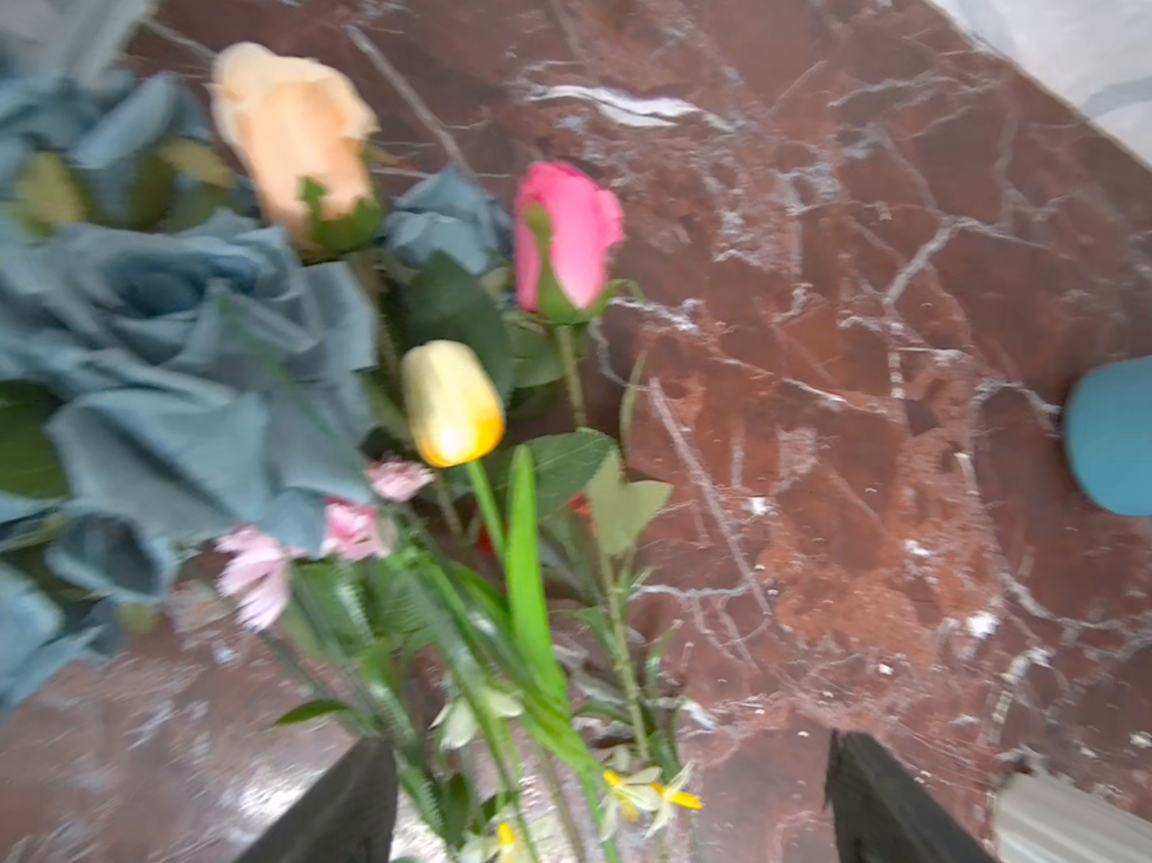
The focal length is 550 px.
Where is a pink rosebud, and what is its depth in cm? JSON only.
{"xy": [580, 207], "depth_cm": 21.8}
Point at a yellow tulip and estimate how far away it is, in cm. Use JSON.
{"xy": [449, 395], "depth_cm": 20.1}
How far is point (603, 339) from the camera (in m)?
0.30
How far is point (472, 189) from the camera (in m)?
0.22
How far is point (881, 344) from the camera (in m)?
0.35
